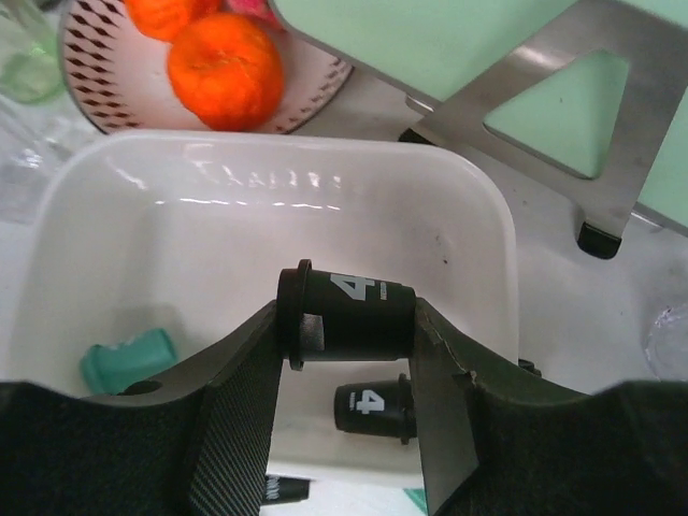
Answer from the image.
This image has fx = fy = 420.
### Estimate the camera's range to the spot at pixel 157,345. Tell me briefly.
24.1 cm, roughly.

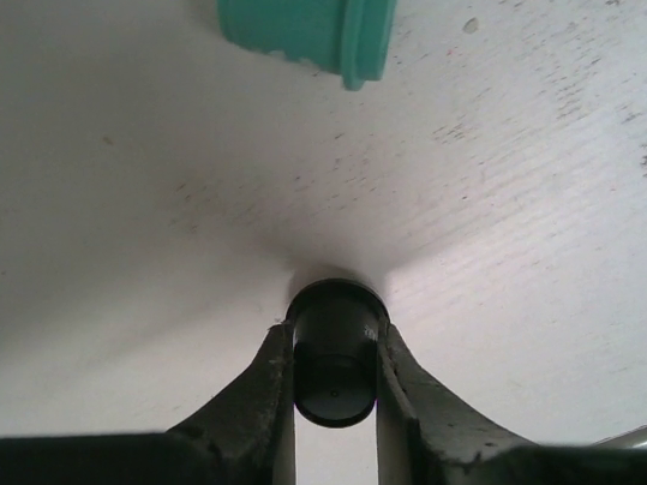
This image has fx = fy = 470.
### Estimate the camera's range to the spot at pixel 183,383. Tell me briefly.
19.4 cm, roughly.

